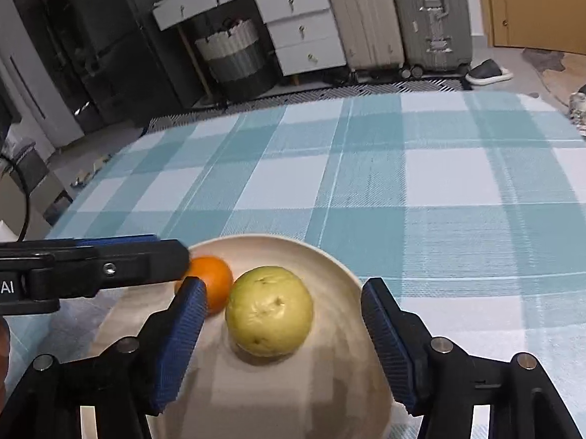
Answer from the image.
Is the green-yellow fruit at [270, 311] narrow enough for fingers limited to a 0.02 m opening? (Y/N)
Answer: N.
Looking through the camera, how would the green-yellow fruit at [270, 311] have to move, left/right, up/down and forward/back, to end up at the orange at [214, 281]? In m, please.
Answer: 0.035 m to the left; 0.004 m up; 0.042 m forward.
